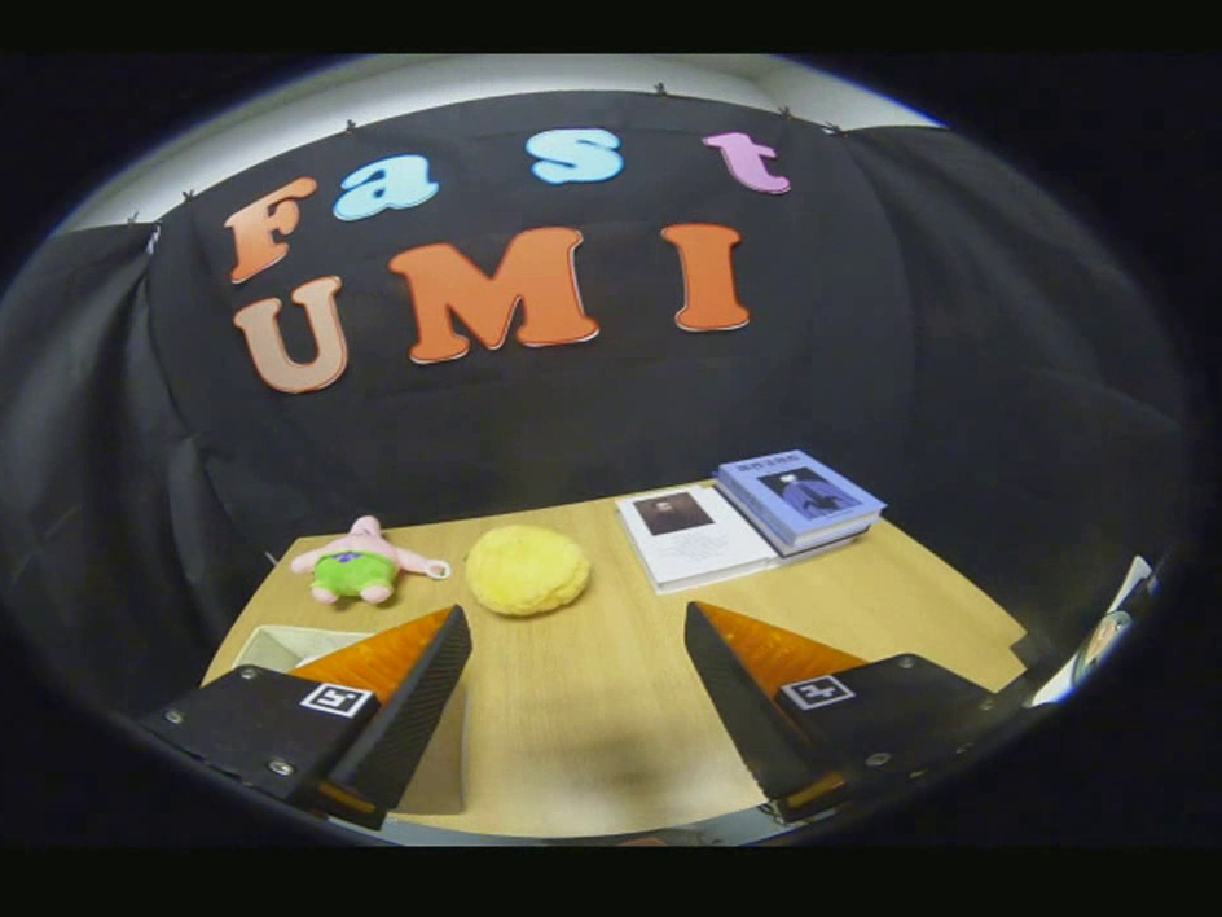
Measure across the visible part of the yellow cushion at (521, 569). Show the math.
Actual size: about 16.0 cm
Edge pixels: (467, 569), (589, 569)
Apparent size = 589 - 467 = 122 px
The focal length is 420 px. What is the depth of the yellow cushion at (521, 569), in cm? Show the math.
Depth = focal length * actual size / apparent size = 420 * 16.0 / 122 = 55.1 cm
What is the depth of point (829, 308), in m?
0.774
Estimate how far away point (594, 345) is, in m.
0.787
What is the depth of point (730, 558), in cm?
55.6
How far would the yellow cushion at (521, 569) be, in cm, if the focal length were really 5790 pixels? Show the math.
Depth = focal length * actual size / apparent size = 5790 * 16.0 / 122 = 759.3 cm
